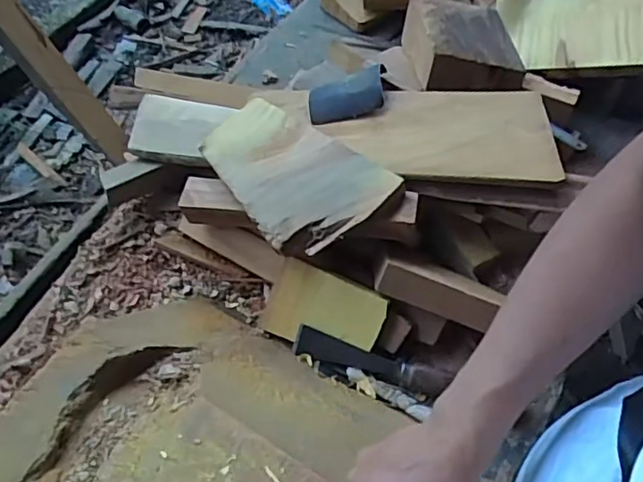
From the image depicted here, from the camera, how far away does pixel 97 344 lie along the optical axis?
55.0 centimetres

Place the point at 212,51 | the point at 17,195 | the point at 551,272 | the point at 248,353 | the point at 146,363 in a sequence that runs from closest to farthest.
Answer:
the point at 551,272 < the point at 146,363 < the point at 248,353 < the point at 17,195 < the point at 212,51

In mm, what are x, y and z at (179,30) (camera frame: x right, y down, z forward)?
(-454, -674, 1880)

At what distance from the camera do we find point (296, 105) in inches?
30.72

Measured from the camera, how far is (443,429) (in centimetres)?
39.1

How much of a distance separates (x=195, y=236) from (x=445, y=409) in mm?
473

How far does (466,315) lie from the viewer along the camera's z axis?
66.8 centimetres

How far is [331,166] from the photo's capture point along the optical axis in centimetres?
68.9

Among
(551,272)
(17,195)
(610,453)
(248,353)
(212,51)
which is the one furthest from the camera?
(212,51)

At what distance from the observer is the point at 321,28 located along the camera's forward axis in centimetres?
102.4

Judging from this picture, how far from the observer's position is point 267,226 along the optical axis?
2.149 ft

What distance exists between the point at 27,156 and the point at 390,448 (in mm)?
1505

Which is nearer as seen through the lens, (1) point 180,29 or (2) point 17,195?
(2) point 17,195

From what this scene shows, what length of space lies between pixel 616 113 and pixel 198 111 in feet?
2.133

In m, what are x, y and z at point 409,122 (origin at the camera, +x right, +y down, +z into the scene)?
(0.111, -0.150, 0.739)

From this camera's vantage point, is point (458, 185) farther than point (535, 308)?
Yes

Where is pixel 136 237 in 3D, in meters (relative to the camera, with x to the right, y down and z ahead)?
(-0.256, -0.004, 0.812)

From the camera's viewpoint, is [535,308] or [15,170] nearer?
[535,308]

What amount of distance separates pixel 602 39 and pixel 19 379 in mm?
957

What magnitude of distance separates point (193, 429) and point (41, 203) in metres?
1.221

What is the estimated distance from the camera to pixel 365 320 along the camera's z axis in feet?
2.203

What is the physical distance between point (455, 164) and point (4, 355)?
60.0 cm

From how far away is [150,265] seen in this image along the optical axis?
0.792 m
